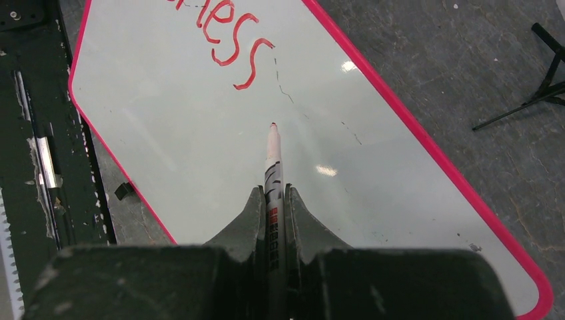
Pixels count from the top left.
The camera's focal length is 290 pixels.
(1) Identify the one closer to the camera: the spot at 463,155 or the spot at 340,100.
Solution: the spot at 340,100
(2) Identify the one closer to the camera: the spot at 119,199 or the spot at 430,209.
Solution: the spot at 430,209
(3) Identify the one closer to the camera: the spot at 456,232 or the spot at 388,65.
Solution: the spot at 456,232
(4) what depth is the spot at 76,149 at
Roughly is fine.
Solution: 38 cm
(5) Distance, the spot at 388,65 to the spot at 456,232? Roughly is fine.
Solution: 29 cm
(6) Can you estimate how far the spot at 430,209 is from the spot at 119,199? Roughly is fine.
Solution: 34 cm
